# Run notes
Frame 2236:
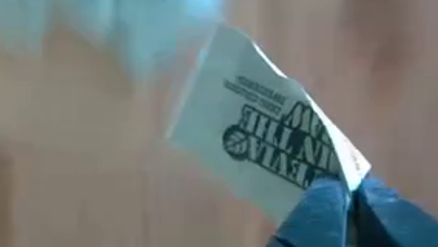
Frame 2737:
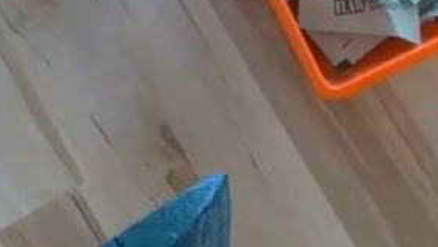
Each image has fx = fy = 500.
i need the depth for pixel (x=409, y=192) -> Around 21.8 cm.
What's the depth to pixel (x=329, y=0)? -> Around 20.6 cm.
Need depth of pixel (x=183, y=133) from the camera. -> Around 23.4 cm.
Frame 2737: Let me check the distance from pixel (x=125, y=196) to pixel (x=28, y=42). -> Around 8.4 cm.
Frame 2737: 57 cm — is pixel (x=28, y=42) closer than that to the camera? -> Yes.
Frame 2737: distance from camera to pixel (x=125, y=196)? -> Around 23.5 cm.
